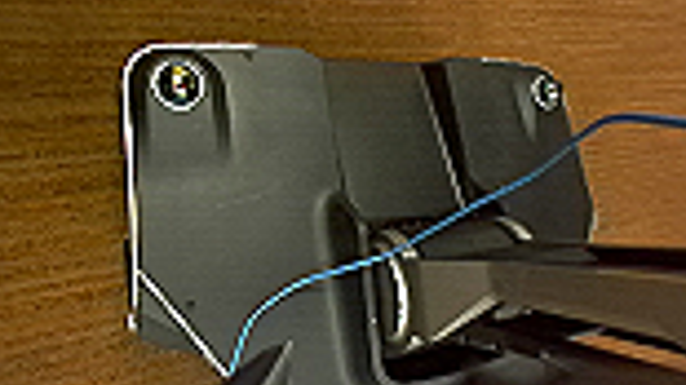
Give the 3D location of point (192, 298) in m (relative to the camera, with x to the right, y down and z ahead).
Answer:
(-0.149, 0.106, 0.400)

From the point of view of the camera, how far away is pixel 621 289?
24.2 cm

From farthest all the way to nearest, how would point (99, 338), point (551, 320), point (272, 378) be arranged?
point (99, 338) > point (551, 320) > point (272, 378)

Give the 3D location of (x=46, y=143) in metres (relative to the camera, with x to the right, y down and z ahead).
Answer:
(-0.463, -0.076, 0.628)

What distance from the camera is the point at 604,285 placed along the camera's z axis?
250mm

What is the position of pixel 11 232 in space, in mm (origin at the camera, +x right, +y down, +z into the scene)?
(-504, 61, 612)

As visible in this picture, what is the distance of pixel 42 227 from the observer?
2.045ft

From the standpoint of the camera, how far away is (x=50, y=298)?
62.0 cm

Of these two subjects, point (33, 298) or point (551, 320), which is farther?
point (33, 298)

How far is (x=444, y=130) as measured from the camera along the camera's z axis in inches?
23.21

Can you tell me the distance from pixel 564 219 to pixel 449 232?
291 mm

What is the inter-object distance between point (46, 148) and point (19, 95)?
9.1cm

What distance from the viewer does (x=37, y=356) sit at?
1.986ft

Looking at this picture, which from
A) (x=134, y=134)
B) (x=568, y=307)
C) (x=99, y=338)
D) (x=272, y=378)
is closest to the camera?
(x=272, y=378)

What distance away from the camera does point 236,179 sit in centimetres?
44.0

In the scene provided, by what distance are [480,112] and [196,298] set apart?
453 millimetres

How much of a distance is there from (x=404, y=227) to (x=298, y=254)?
12.6 cm

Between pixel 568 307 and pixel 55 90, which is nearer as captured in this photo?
pixel 568 307

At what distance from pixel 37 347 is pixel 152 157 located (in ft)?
1.38

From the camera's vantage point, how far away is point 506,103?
2.002 ft

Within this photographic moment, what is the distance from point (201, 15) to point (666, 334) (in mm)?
772

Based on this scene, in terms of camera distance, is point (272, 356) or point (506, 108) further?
point (506, 108)

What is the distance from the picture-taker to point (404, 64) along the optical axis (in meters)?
0.62
